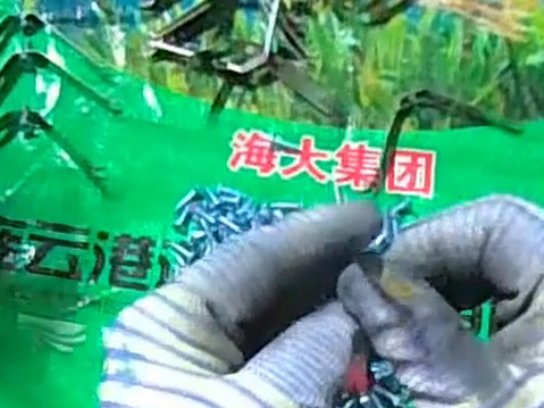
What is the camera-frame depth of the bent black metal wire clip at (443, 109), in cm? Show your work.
Opposite edges: (372, 190), (519, 128)
Physical span across the line of sight ≈ 7.3 cm
Span in the image = sqrt((519 - 372)^2 + (190 - 128)^2) = 160 px
Focal length ≈ 850 px
Distance from the camera = focal length * physical span / span in the image = 850 * 7.3 / 160 = 38.8 cm
